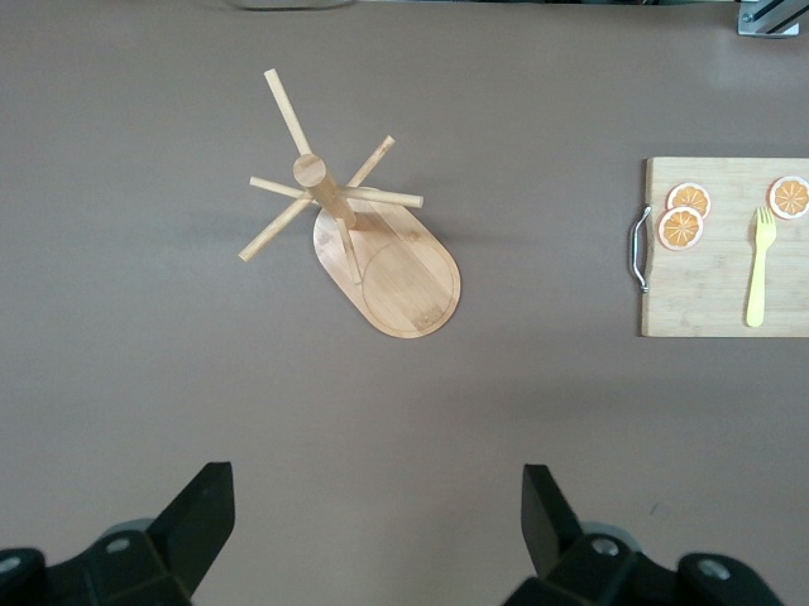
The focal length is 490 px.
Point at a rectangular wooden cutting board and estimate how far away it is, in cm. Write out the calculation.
Pixel: (695, 297)
Opposite edges: (725, 158), (725, 336)
Span in pixels = 336 − 158 = 178 px
True span ≈ 23.6 cm
Depth = focal length × true span / span in pixels = 490 × 23.6 / 178 = 65.0 cm
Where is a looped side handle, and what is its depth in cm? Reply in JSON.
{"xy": [647, 208], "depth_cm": 64.6}
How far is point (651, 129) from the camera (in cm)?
65.1
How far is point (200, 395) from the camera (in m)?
0.653
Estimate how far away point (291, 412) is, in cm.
65.8
